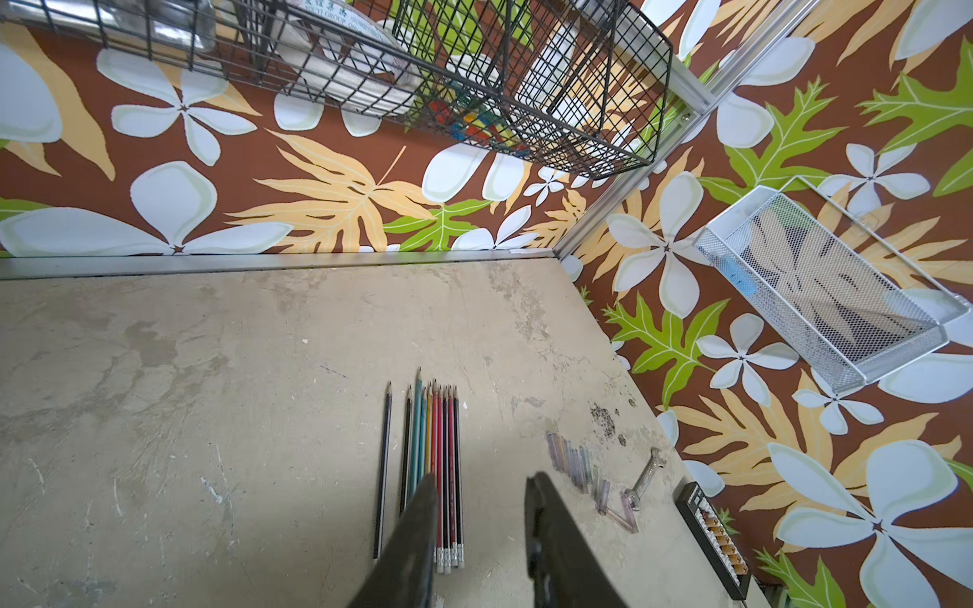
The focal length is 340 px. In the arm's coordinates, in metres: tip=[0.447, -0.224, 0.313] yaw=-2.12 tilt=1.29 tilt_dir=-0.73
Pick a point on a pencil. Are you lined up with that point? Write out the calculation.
Pencil: pixel (380, 507)
Where the gripper would land if lowered straight down: (296, 599)
Offset right in the picture ≈ 0.053 m
Offset up in the picture ≈ 0.069 m
Picture right, in the arm's axes = (cos(yaw), sin(yaw)) = (cos(-2.12), sin(-2.12)) = (-0.522, -0.853)
Picture up, in the arm's axes = (-sin(yaw), cos(yaw)) = (0.853, -0.522)
Move = offset right × picture right + offset up × picture up = 0.053 × (-0.522, -0.853) + 0.069 × (0.853, -0.522) = (0.031, -0.081) m
New position = tip + move = (0.447, -0.224) + (0.031, -0.081) = (0.478, -0.305) m
Distance to move = √(0.031² + (-0.081)²) = 0.087 m
Lined up (within 0.02 m)? 0.087 ≥ 0.02, so no
